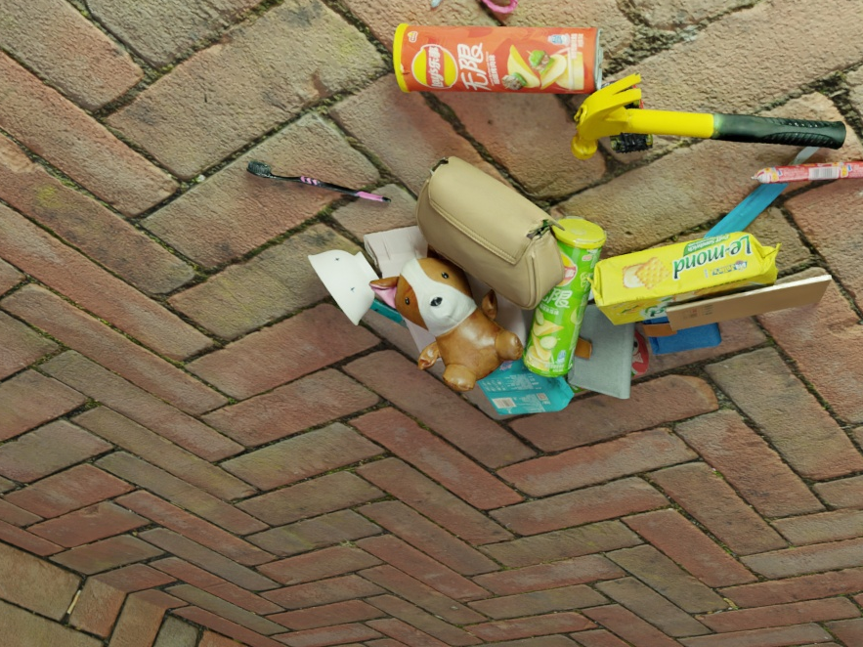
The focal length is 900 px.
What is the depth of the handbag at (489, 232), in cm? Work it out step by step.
Endpoints: (423, 184), (561, 280)
Physical span ≈ 20.7 cm
Span in pixels = √((561 - 423)² + (280 - 184)²) = 168 px
Depth = focal length × physical span / span in pixels = 900 × 20.7 / 168 = 110.9 cm
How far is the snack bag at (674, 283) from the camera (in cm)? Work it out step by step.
Endpoints: (592, 291), (780, 248)
Physical span ≈ 24.7 cm
Span in pixels = √((780 - 592)² + (291 - 248)²) = 193 px
Depth = focal length × physical span / span in pixels = 900 × 24.7 / 193 = 115.2 cm
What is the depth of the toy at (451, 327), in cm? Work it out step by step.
Endpoints: (411, 259), (481, 379)
Physical span ≈ 18.4 cm
Span in pixels = √((481 - 411)² + (379 - 259)²) = 139 px
Depth = focal length × physical span / span in pixels = 900 × 18.4 / 139 = 119.1 cm
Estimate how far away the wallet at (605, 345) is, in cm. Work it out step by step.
Endpoints: (596, 305), (573, 386)
Physical span ≈ 12.2 cm
Span in pixels = √((596 - 573)² + (386 - 305)²) = 84 px
Depth = focal length × physical span / span in pixels = 900 × 12.2 / 84 = 130.7 cm
